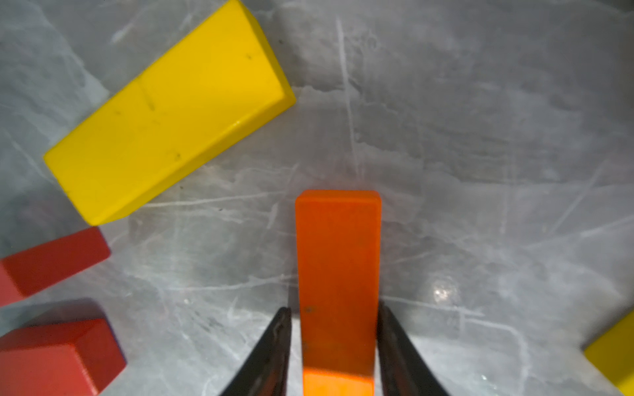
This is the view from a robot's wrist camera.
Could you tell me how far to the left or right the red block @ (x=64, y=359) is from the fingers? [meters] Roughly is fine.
I need to move sideways to line up with the red block @ (x=64, y=359), and the move is 0.12 m left.
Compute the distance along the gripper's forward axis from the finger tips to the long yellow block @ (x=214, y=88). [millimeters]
Depth-wise, along the approach, the long yellow block @ (x=214, y=88) lies in front of the fingers by 14 mm.
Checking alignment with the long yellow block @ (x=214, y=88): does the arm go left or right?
The lateral correction needed for the long yellow block @ (x=214, y=88) is to the left.
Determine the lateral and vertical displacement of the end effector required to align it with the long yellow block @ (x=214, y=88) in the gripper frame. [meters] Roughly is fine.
In the gripper frame, pointing the fingers straight at the long yellow block @ (x=214, y=88) calls for a shift of 0.04 m left and 0.08 m up.
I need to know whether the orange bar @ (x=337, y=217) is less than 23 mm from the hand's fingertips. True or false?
false
